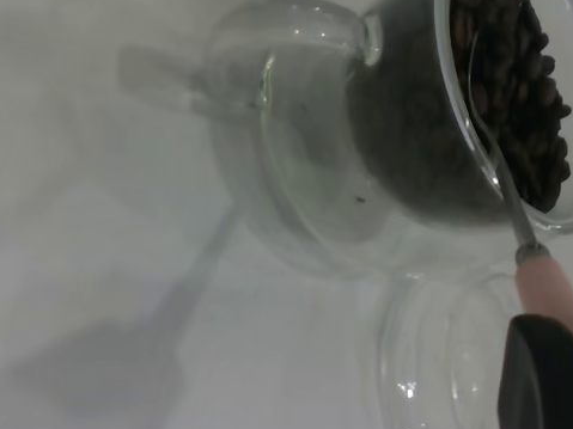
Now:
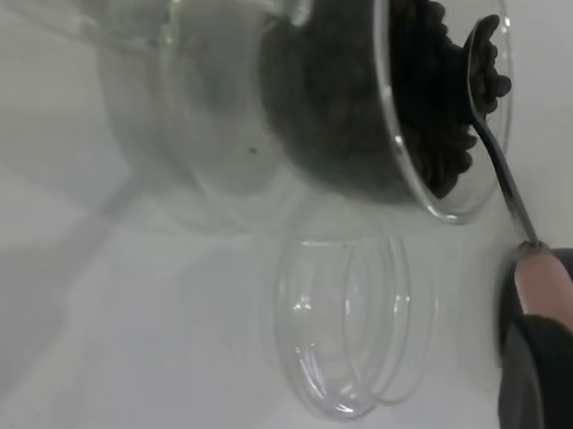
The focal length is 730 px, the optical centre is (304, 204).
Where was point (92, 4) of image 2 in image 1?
[199, 80]
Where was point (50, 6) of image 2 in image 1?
[163, 84]
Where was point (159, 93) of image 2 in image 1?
[264, 152]
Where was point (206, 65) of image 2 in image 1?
[305, 124]
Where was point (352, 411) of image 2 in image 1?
out of view
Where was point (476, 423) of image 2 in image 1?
out of view
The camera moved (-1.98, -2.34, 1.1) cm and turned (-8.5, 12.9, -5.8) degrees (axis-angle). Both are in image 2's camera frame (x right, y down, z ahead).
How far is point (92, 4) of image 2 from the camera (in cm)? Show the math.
In image 1: (199, 80)
Lens distortion: small
Corrected for the turn = (199, 80) rotated by (8.5, -12.9, 5.8) degrees = (35, -67)
Disparity in y = -67 - 4 = -71 px
Pixels from centre = -67 - 204 = -271 px
Depth = (focal length * move down - pixels from centre * move ahead) / disparity = (730 * (-2.34) - (-271) * 1.1) / (-71) = (-1708.2 - (-298.1)) / (-71) = -1410.1 / (-71) = 19.9 cm
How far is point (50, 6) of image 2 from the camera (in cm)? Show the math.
In image 1: (163, 84)
Lens distortion: small
Corrected for the turn = (163, 84) rotated by (8.5, -12.9, 5.8) degrees = (-7, -69)
Disparity in y = -69 - 6 = -75 px
Pixels from centre = -69 - 204 = -273 px
Depth = (focal length * move down - pixels from centre * move ahead) / disparity = (730 * (-2.34) - (-273) * 1.1) / (-75) = (-1708.2 - (-300.3)) / (-75) = -1407.9 / (-75) = 18.8 cm
